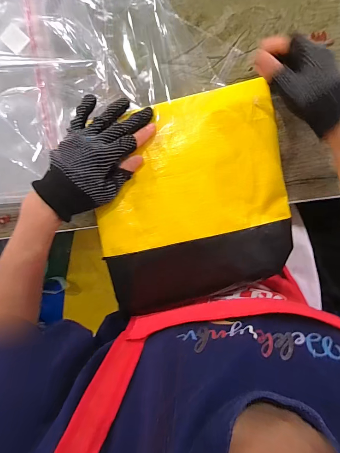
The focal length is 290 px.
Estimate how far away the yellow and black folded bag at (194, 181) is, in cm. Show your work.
Endpoints: (164, 102), (212, 294)
Real size ≈ 24.8 cm
Apparent size = √((212 − 164)² + (294 − 102)²) = 198 px
Distance = focal length × real size / apparent size = 290 × 24.8 / 198 = 36.3 cm
